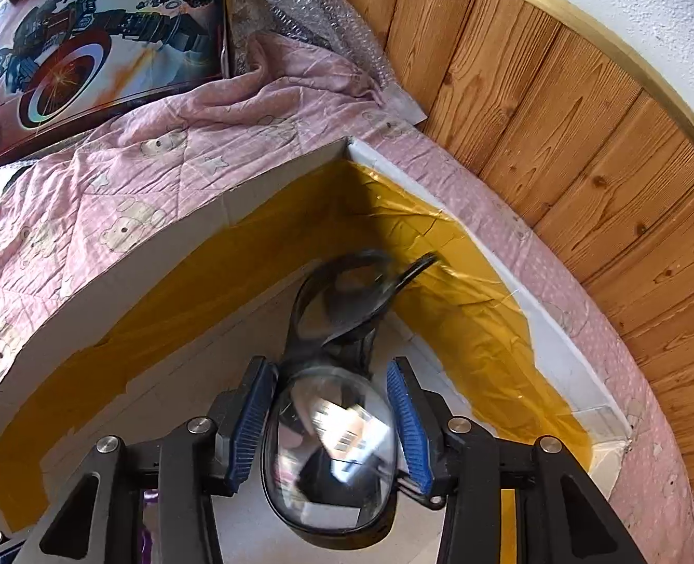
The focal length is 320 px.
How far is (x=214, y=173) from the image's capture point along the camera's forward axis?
26.9cm

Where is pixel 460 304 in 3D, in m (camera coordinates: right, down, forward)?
(0.060, 0.012, 0.161)

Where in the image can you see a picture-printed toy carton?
(106, 50)

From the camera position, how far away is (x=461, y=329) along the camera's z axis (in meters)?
0.173

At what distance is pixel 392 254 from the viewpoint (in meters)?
0.179

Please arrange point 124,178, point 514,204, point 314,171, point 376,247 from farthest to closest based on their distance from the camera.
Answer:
1. point 514,204
2. point 124,178
3. point 376,247
4. point 314,171

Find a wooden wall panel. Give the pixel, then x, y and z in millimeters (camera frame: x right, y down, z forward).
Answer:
[563, 138], at (214, -139, 236)

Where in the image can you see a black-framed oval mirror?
[329,454]

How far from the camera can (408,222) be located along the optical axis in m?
0.154

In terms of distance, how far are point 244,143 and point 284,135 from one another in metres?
0.042

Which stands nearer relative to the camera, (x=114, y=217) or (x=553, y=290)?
(x=114, y=217)

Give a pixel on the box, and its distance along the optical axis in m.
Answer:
[226, 221], 0.133 m

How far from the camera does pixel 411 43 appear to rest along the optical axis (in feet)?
0.957

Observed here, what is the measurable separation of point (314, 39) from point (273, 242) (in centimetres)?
32.0

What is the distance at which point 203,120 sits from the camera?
291mm

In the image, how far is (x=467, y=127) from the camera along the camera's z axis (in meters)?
0.317

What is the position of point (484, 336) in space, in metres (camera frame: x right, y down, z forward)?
(0.075, 0.030, 0.161)

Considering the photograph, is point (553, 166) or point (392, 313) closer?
point (392, 313)

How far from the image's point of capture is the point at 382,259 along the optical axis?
5.93 inches

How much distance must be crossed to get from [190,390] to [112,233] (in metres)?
0.162

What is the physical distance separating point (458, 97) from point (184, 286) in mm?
332
